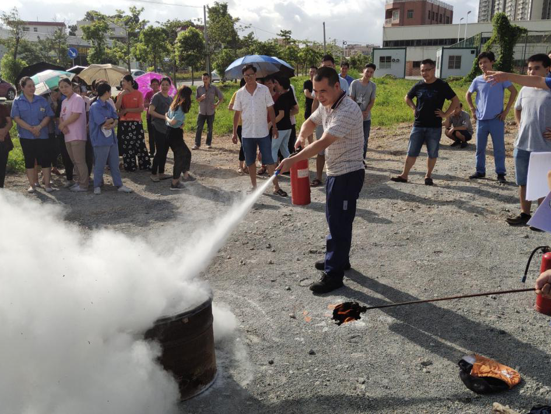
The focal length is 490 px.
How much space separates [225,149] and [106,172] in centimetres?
353

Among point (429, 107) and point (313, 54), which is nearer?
point (429, 107)

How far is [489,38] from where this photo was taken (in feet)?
157

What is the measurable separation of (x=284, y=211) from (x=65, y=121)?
13.7ft

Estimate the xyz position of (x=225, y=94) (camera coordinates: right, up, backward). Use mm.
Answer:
(-2703, 6129, -26806)

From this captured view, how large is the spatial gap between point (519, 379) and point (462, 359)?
0.38 meters

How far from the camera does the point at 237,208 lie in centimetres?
757

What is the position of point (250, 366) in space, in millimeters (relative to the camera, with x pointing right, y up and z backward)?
(-187, -1189, -3663)

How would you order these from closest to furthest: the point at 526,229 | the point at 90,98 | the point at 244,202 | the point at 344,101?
1. the point at 344,101
2. the point at 526,229
3. the point at 244,202
4. the point at 90,98

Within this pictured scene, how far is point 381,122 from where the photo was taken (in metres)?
16.4

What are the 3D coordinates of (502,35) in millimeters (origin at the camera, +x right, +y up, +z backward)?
(20235, 15206, -44016)

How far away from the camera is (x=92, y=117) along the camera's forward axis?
28.0 ft

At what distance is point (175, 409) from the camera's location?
3.15 metres

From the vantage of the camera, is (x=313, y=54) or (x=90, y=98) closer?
(x=90, y=98)

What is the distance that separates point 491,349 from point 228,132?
1274 centimetres

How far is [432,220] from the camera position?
6843 millimetres

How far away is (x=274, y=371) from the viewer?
3.59 meters

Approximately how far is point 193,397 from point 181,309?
65 centimetres

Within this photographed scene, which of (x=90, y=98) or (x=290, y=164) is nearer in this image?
(x=290, y=164)

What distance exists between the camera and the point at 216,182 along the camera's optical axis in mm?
9647

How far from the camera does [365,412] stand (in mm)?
3134

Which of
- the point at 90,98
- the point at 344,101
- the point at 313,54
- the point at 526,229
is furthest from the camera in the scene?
the point at 313,54

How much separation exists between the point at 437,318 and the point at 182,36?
124 feet
